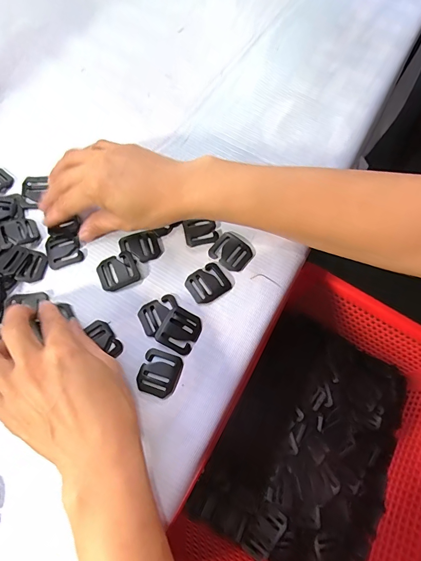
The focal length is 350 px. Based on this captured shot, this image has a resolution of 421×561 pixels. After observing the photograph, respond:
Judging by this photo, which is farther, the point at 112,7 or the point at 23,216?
the point at 112,7

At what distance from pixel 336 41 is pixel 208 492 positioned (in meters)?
0.544

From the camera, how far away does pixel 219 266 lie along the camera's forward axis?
31.9cm

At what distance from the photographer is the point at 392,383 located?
411 millimetres

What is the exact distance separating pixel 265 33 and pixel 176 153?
8.23 inches

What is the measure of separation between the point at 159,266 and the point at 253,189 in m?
0.111

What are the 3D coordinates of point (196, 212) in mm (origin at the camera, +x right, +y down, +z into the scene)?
(-11, -54, 279)

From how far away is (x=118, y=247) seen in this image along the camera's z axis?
0.326 m

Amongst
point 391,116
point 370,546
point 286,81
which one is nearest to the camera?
point 370,546

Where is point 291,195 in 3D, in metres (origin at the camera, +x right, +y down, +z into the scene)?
(0.061, -0.063, 0.261)

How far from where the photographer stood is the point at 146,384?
281 mm

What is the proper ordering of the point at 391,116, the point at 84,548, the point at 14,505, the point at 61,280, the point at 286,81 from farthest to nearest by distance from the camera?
the point at 391,116
the point at 286,81
the point at 61,280
the point at 14,505
the point at 84,548

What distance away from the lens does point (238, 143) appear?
0.372m

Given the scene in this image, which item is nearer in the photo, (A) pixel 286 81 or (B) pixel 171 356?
(B) pixel 171 356

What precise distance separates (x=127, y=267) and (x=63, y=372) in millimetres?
120

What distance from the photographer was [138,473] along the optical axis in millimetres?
211

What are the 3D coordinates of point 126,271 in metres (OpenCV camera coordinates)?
(-0.075, -0.008, 0.314)

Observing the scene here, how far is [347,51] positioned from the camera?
429 mm

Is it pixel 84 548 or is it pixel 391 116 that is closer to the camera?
pixel 84 548

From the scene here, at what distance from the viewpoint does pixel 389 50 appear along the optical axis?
42.5cm

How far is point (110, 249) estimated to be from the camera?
0.326 m

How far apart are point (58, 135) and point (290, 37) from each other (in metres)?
0.301

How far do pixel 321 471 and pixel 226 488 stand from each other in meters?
0.103
